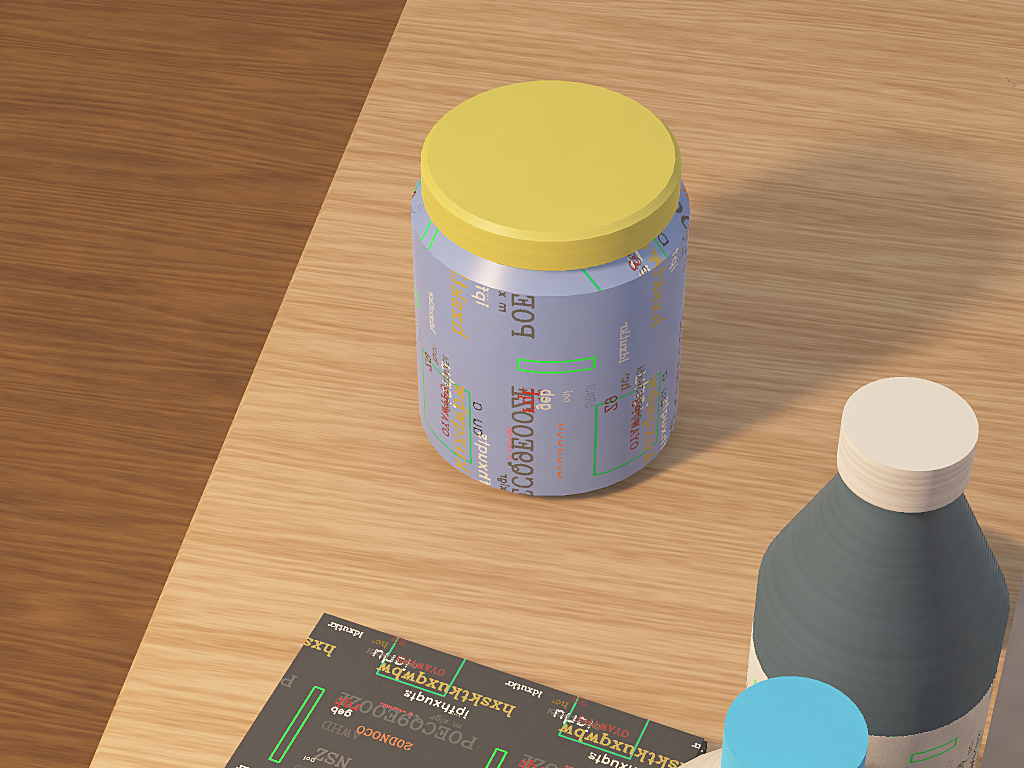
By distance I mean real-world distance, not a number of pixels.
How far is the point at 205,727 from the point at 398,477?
11.6cm

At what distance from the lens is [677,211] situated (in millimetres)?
703

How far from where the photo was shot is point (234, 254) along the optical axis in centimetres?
203.6

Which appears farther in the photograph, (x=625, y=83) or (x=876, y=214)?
(x=625, y=83)

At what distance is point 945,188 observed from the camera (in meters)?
0.863

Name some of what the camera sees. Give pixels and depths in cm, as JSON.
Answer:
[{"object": "jar", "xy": [549, 286], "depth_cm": 68.0}]

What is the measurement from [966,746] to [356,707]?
0.606 feet

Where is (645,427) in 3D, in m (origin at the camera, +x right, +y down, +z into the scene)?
(0.043, 0.014, 0.734)

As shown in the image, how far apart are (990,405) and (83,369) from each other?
126.3 centimetres

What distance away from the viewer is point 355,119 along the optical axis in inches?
85.88

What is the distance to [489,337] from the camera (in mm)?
697

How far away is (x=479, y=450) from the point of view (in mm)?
732

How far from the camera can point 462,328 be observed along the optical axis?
701 mm

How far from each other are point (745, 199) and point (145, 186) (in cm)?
132.4

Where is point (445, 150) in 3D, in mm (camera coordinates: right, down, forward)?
(-20, -71, 699)

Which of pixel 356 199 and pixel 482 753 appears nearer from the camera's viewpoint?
pixel 482 753

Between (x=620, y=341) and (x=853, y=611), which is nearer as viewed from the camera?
(x=853, y=611)

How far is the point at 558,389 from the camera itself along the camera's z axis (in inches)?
27.78
